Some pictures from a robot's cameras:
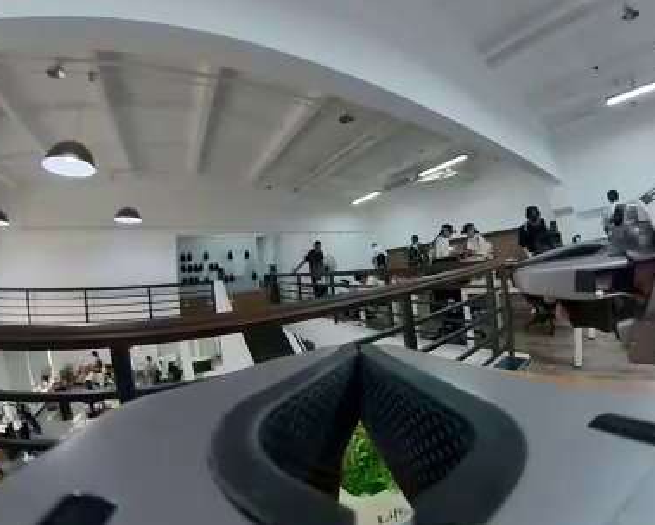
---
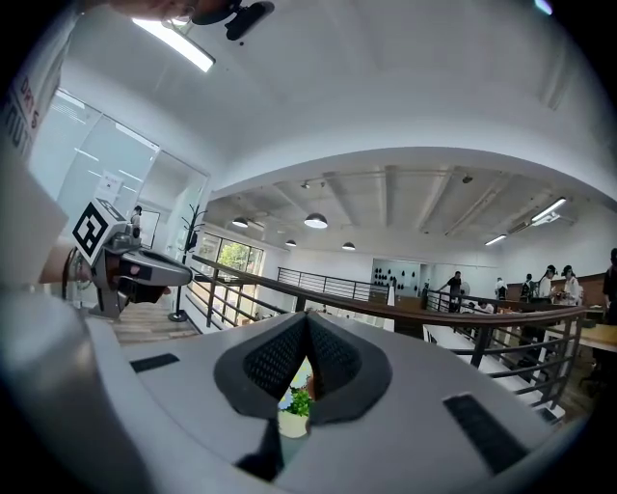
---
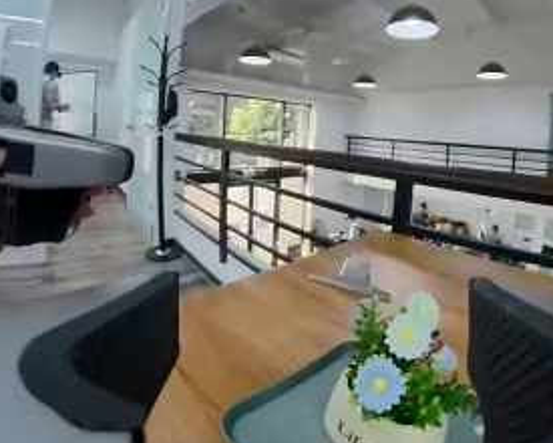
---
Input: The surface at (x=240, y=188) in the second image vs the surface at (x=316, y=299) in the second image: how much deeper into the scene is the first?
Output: About 1.02m further away.
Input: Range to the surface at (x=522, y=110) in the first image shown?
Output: 2.82m from the camera.
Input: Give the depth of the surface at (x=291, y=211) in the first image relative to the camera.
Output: The camera is 6.08m from the surface at (x=291, y=211) in the first image.
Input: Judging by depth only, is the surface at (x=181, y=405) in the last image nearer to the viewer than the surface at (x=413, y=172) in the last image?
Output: Yes
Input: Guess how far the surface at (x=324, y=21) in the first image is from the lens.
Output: Somewhere near 1.14m.
